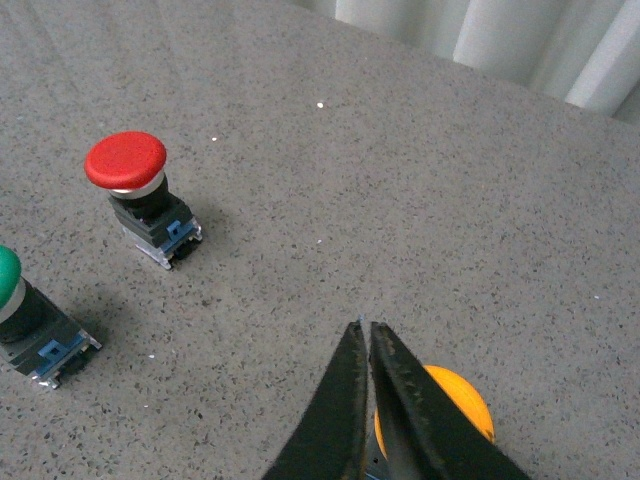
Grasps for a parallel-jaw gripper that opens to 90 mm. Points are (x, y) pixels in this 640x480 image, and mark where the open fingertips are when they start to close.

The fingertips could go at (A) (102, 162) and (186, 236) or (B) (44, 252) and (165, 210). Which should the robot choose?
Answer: A

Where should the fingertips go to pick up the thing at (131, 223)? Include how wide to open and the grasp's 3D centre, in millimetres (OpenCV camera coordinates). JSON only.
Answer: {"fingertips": [[87, 219], [196, 175]], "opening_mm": 61, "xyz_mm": [-97, -27, 218]}

